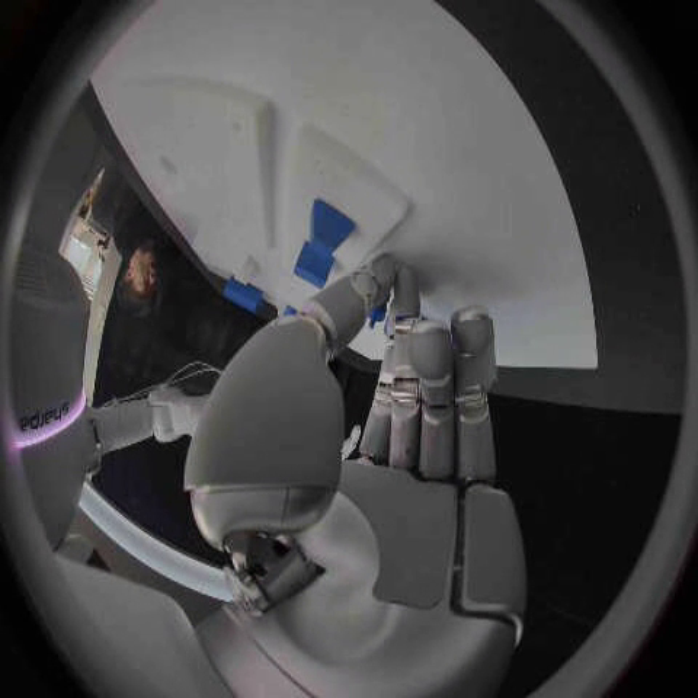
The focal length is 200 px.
Find a raised white block. Give the pixel, then the depth in centimetres.
Answer:
<351, 183>, 6.8 centimeters
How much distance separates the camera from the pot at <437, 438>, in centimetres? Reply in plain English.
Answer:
The camera can't see the pot from here.
